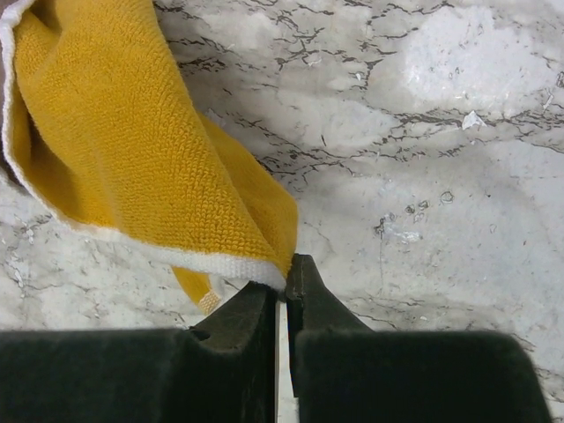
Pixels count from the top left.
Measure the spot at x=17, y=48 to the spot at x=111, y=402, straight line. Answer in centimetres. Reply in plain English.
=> In the real scene, the spot at x=17, y=48 and the spot at x=111, y=402 are separated by 17.5 cm, point to point.
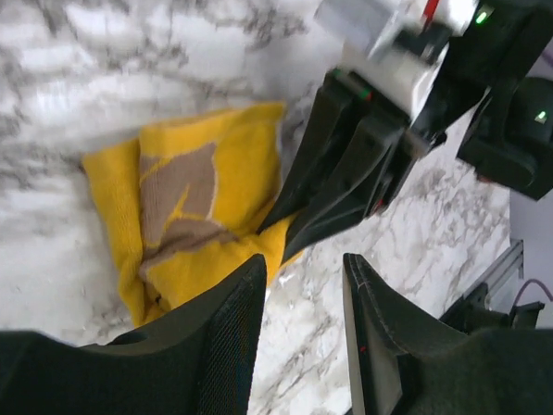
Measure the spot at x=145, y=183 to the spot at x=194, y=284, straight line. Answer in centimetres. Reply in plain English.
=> In the real scene, the spot at x=145, y=183 and the spot at x=194, y=284 are separated by 6.3 cm, point to point.
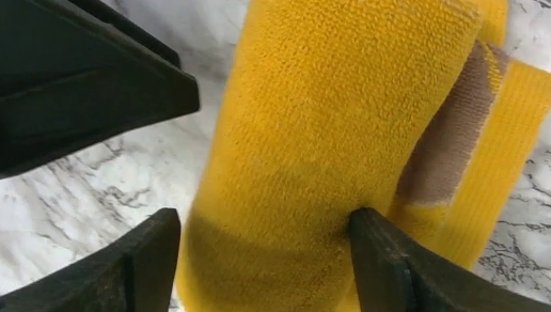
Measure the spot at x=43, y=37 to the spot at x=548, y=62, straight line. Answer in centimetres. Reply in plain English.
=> In the real scene, the spot at x=43, y=37 and the spot at x=548, y=62 are separated by 15.7 cm, point to point.
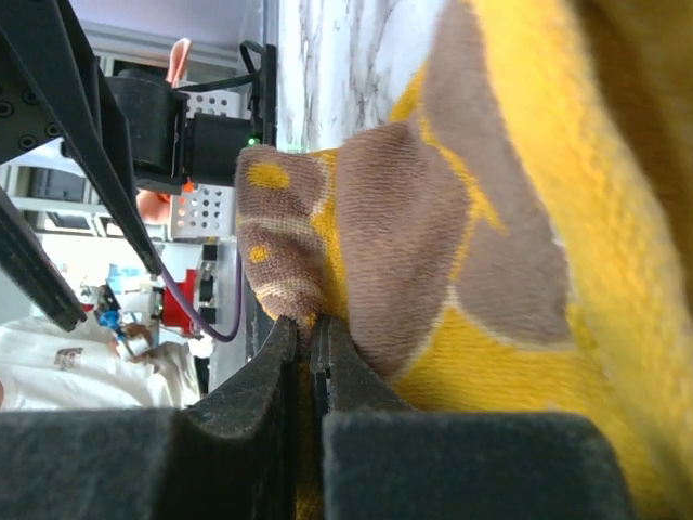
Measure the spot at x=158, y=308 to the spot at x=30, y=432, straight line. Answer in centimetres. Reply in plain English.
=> In the real scene, the spot at x=158, y=308 and the spot at x=30, y=432 are separated by 117.8 cm, point to point.
